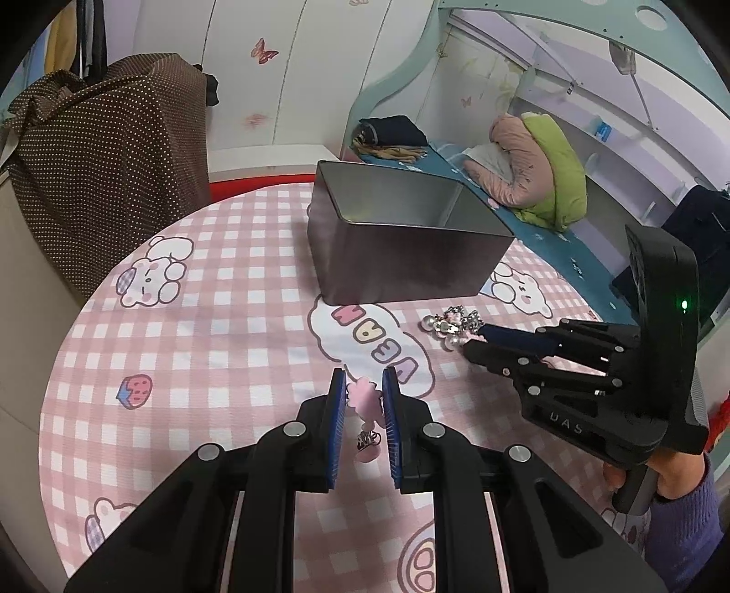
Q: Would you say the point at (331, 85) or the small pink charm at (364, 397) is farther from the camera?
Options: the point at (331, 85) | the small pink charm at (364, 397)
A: the point at (331, 85)
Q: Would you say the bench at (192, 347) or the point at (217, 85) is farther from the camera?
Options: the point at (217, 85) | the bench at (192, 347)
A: the point at (217, 85)
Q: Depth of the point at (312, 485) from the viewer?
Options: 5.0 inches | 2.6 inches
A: 2.6 inches
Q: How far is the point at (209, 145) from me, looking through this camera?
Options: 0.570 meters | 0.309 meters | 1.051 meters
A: 1.051 meters
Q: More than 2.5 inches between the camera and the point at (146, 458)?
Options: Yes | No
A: Yes
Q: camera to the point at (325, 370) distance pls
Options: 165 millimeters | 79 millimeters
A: 165 millimeters
